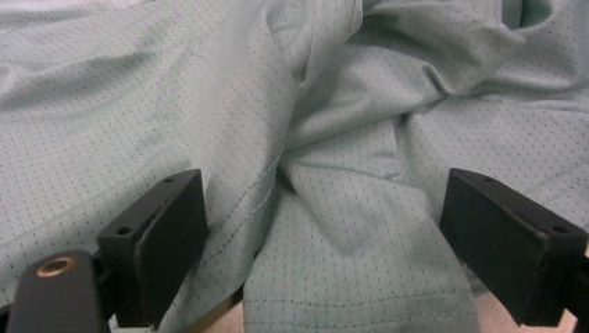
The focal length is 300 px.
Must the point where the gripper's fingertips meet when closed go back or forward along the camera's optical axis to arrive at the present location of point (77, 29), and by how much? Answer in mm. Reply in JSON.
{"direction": "forward", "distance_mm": 32}

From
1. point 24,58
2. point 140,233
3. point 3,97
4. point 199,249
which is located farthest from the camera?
point 24,58

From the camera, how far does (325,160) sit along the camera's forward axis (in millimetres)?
97

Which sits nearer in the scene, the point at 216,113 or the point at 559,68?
the point at 216,113

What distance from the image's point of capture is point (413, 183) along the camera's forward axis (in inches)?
3.74

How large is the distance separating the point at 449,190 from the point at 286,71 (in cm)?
5.9

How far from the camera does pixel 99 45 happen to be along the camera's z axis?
0.425ft

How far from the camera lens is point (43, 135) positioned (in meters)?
0.109

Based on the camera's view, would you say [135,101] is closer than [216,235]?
No

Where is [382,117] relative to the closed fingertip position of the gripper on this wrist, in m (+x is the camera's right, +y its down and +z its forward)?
(0.024, -0.026, 0.001)

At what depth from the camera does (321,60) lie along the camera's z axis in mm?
93

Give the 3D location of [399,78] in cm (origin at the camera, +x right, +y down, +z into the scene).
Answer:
(4.2, -3.5, 12.0)

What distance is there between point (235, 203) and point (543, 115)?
4.87 inches

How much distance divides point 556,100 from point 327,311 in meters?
0.126

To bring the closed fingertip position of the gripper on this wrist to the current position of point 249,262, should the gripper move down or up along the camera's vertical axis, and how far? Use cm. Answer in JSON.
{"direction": "down", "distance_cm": 2.0}

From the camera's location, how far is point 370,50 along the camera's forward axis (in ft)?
0.404

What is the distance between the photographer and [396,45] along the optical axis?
0.408ft

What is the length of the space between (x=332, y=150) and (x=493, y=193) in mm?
47

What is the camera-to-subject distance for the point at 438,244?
81mm

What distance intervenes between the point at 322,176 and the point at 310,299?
36mm

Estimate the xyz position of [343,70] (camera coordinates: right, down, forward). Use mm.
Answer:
(19, -37, 115)

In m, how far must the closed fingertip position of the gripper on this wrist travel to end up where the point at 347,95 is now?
0.036

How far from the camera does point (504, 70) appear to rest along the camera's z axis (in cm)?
12.5

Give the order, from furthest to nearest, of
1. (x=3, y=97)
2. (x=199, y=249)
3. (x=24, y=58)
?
(x=24, y=58)
(x=3, y=97)
(x=199, y=249)

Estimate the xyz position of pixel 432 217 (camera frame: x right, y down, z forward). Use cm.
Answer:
(4.0, 1.5, 8.8)

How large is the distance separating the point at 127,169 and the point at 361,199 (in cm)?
7.7

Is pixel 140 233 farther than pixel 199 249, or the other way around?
pixel 199 249
